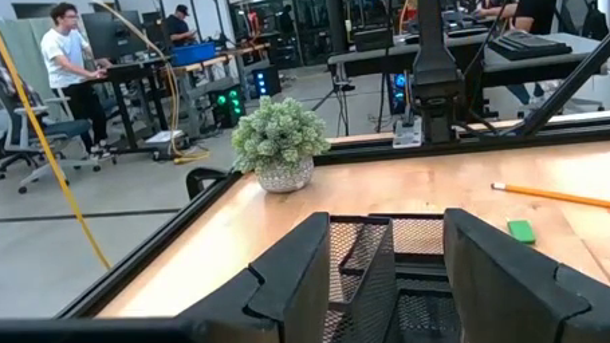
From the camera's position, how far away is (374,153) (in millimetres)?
762

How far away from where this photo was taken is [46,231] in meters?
3.079

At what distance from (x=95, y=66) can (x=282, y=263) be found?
4.780m

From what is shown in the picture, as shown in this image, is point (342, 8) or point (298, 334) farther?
point (342, 8)

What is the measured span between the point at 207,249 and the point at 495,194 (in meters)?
0.377

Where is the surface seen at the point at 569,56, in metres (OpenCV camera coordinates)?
(0.679, -0.293, 1.042)

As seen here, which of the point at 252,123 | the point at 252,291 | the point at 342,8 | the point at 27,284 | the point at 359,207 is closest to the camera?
the point at 252,291

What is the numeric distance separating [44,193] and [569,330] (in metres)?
4.489

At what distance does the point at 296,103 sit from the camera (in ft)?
2.213

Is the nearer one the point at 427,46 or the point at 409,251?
the point at 409,251

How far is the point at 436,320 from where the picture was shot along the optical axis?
1.184ft

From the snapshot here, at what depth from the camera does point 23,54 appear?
502.1 cm

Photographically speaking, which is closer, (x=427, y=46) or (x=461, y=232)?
(x=461, y=232)

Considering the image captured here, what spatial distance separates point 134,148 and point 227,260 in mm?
4411

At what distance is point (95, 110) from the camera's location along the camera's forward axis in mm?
4468

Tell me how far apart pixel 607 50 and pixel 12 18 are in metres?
6.100

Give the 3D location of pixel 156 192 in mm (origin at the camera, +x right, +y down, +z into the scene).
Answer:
(-1128, 155, 3439)

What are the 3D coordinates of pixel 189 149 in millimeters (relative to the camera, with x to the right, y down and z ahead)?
(-1140, -226, 4449)

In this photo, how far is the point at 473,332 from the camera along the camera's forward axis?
82mm

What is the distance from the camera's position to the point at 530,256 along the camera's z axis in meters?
0.075

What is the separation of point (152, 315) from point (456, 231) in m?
0.423

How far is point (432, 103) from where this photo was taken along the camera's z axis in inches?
28.24

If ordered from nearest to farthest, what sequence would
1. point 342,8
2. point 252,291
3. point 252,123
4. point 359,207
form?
point 252,291, point 359,207, point 252,123, point 342,8
